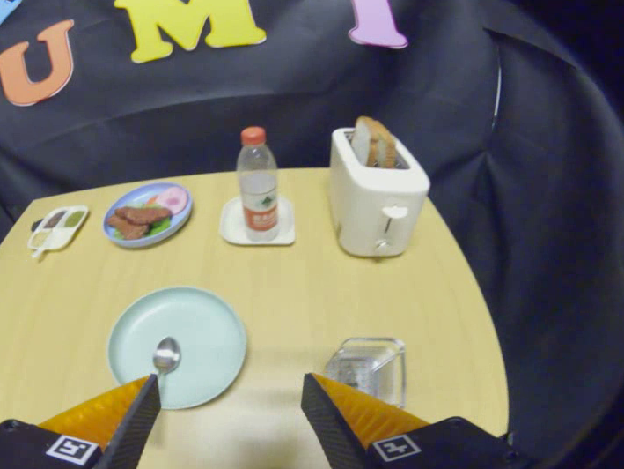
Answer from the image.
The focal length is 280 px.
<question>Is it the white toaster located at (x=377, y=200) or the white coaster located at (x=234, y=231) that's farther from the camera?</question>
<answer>The white coaster</answer>
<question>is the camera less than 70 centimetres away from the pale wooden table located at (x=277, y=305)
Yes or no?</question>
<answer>Yes</answer>
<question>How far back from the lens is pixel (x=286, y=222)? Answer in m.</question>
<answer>0.539 metres</answer>
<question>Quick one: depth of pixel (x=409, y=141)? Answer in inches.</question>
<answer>31.4 inches</answer>
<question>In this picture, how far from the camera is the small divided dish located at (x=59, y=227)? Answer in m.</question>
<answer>0.469 metres</answer>
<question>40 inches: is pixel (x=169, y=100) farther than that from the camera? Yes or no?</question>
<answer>No</answer>
